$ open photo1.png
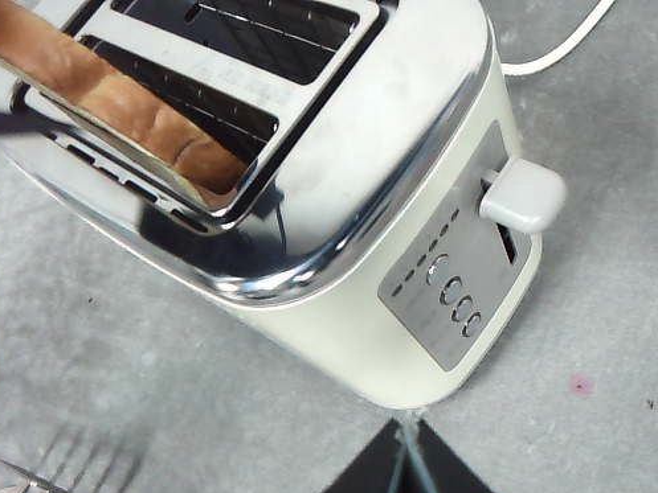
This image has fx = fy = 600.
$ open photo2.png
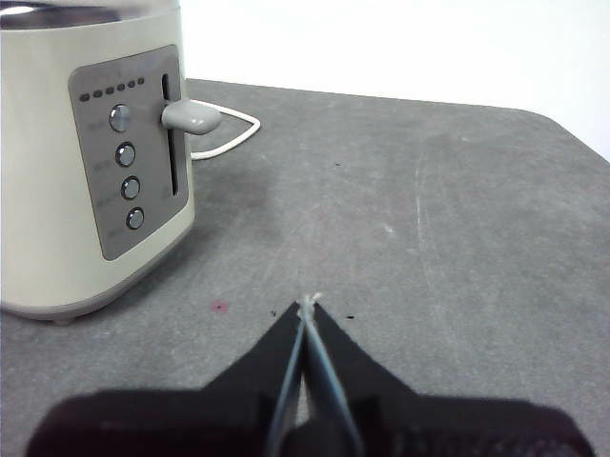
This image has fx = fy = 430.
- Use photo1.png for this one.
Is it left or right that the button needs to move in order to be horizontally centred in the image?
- left
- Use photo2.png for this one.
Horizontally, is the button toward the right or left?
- left
